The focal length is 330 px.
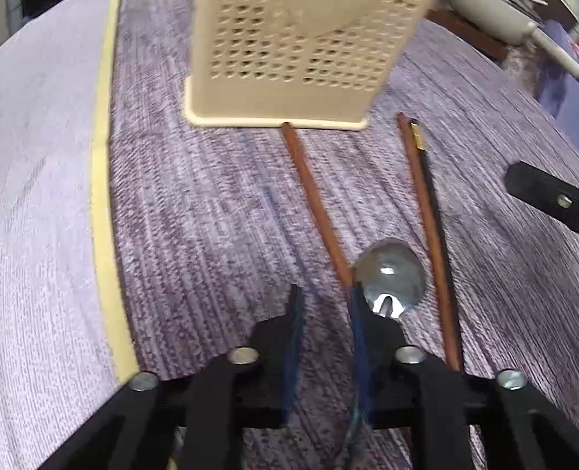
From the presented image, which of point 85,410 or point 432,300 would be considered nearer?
point 85,410

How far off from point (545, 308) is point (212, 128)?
0.26 metres

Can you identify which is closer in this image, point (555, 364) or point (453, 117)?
point (555, 364)

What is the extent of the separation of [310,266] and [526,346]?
0.477 ft

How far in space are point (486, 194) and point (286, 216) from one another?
0.17 meters

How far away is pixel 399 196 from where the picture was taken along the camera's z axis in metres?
0.20

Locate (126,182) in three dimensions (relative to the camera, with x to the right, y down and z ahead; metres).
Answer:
(-0.089, -0.026, 0.162)

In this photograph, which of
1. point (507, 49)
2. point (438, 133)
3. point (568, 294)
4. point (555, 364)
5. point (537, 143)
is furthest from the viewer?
point (507, 49)

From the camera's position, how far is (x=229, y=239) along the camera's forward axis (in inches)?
6.26

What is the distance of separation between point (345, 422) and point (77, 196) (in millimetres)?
168

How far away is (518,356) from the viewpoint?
0.15 meters

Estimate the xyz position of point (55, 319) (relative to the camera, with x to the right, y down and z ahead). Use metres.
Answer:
(-0.103, 0.039, 0.116)

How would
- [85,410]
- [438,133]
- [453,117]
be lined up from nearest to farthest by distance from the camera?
[85,410] → [438,133] → [453,117]

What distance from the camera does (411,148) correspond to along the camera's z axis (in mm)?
228

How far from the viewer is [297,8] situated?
0.456 feet

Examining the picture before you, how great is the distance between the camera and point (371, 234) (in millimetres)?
180

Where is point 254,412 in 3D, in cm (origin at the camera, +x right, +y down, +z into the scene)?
(-0.9, 4.1, 6.9)

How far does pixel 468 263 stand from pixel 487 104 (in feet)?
0.88

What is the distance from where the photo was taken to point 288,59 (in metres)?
0.17

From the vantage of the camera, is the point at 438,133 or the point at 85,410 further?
the point at 438,133

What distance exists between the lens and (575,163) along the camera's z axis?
1.088ft

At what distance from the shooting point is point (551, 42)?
0.49 metres

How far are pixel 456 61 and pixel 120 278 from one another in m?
0.49
